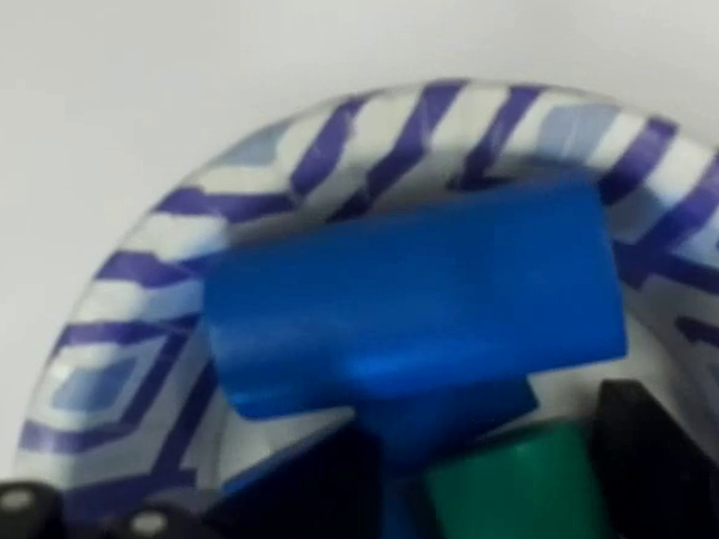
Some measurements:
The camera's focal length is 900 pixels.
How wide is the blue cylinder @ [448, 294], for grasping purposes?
0.028 meters.
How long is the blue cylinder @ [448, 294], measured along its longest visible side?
0.061 meters.
